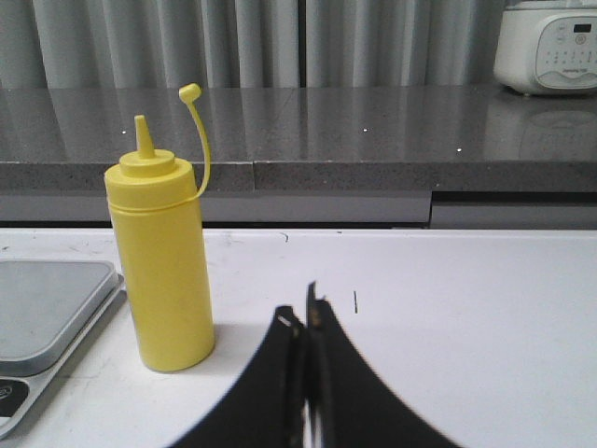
If I draw an arrow from the bottle at 152,191 to the gripper, does it point left or right?

right

If every pixel's x were replaced by width minus x, which side would the bottle at 152,191 land on, left or right?

right

